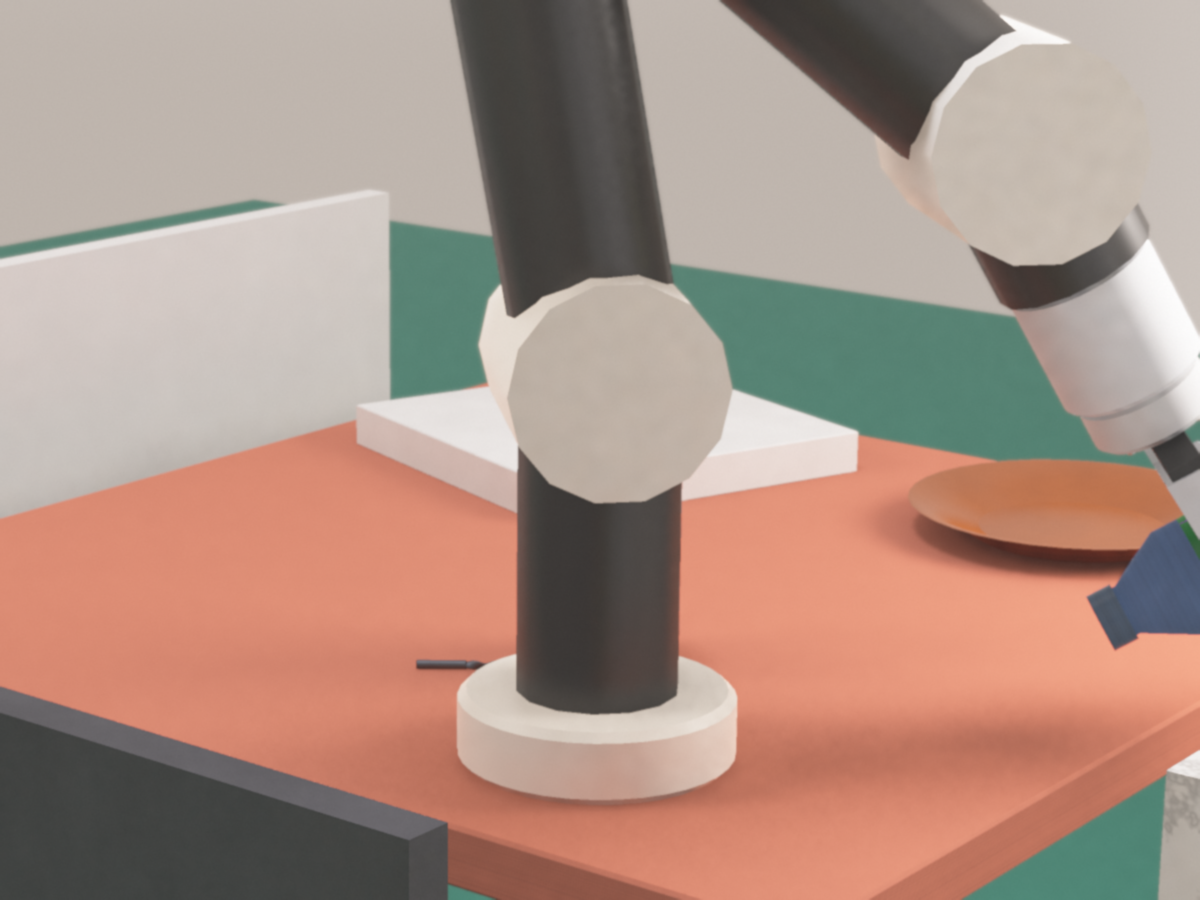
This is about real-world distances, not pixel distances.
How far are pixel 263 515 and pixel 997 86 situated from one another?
66.4 cm

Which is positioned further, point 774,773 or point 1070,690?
point 1070,690

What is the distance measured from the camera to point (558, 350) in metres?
1.305

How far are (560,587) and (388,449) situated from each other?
0.606m

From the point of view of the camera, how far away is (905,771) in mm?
1401

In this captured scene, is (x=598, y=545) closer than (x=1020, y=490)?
Yes

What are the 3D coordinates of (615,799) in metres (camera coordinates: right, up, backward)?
(0.007, -0.159, -1.350)

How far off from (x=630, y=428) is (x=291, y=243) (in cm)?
90.1

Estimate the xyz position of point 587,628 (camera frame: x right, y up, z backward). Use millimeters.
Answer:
(-6, -82, -1358)

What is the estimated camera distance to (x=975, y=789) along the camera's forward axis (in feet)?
4.525

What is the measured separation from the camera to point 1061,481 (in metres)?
1.867

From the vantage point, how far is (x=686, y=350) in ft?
4.310

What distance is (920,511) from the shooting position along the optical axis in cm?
176.6

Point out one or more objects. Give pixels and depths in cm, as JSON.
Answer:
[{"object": "plate", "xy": [1050, 507], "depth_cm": 183.8}]

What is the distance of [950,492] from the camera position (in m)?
1.832

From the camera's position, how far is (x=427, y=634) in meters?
1.592

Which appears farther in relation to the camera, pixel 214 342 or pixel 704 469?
pixel 214 342

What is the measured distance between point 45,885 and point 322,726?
1.178ft
